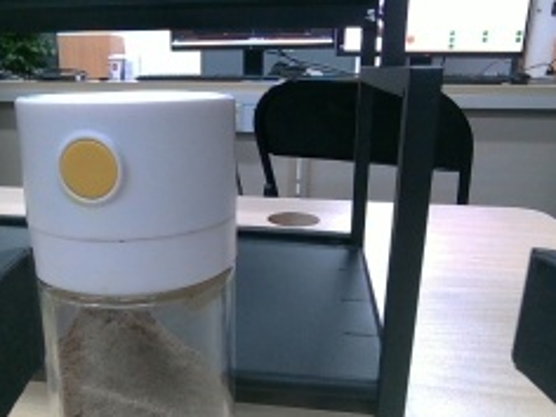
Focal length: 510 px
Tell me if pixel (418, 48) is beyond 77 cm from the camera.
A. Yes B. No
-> A
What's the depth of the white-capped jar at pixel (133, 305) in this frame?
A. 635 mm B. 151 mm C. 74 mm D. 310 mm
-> B
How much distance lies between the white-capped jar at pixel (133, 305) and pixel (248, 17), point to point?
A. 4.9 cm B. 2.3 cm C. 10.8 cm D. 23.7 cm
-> D
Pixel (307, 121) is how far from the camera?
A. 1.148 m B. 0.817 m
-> A
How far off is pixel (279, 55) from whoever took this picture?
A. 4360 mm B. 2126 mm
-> B
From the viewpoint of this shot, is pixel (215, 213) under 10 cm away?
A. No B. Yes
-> A
